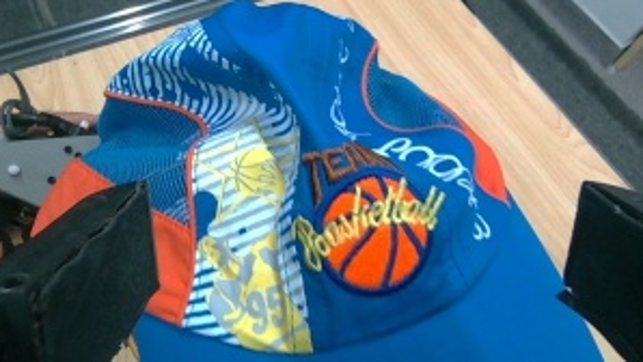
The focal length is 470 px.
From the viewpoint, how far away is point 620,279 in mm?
78

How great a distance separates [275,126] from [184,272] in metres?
0.056

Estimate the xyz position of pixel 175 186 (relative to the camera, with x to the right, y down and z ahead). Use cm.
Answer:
(-4.7, 0.2, 15.3)

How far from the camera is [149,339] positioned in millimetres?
152

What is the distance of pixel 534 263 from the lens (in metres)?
0.169

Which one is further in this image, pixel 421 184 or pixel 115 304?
pixel 421 184

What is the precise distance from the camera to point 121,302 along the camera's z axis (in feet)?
0.252

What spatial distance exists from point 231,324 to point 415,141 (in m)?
0.084

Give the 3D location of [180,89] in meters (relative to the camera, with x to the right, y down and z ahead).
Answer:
(-0.053, -0.035, 0.176)

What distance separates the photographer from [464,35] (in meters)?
0.538

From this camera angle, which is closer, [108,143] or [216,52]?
[216,52]

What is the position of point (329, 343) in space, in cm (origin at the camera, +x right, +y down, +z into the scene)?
(0.2, 4.6, 13.2)

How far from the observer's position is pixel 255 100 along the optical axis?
154 millimetres

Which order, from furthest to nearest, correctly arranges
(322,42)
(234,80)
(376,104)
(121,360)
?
1. (121,360)
2. (376,104)
3. (322,42)
4. (234,80)

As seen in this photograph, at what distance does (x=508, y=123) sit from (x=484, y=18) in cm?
110.3

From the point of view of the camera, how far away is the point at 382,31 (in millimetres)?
527

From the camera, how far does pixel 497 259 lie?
156 millimetres

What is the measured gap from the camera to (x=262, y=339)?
0.450ft

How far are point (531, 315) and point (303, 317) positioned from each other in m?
0.078

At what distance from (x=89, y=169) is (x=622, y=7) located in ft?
4.915

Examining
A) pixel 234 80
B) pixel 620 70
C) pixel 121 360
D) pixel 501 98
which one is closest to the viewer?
pixel 234 80

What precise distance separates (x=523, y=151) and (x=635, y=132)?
1072mm

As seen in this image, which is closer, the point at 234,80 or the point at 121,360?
the point at 234,80
